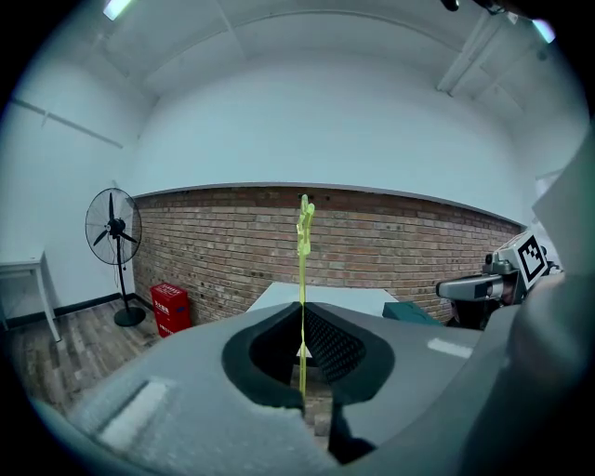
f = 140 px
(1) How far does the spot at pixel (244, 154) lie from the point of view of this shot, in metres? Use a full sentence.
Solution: Seen from the camera, the spot at pixel (244, 154) lies at a depth of 0.870 metres.
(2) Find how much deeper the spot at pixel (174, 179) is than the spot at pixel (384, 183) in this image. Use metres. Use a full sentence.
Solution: The range offset of the spot at pixel (174, 179) beyond the spot at pixel (384, 183) is 0.179 metres.
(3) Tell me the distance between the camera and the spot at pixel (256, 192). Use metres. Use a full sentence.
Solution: In this image, the depth of the spot at pixel (256, 192) is roughly 1.003 metres.
